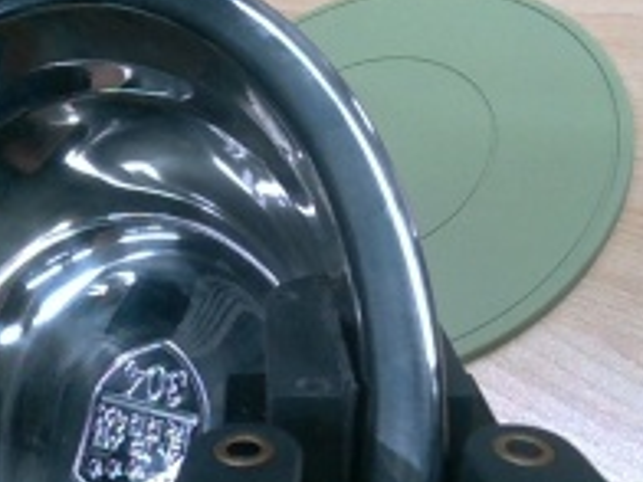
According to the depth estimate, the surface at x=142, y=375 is 16.0 centimeters from the camera.
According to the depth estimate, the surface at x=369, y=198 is 8.6 centimeters from the camera.
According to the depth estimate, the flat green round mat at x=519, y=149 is 22.4 centimeters from the camera.
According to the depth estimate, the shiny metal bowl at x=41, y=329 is 17.0 centimeters from the camera.
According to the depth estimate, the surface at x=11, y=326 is 17.2 centimeters from the camera.
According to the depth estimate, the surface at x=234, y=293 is 15.5 centimeters from the camera.
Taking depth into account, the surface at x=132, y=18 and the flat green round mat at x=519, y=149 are 14.1 centimeters apart.
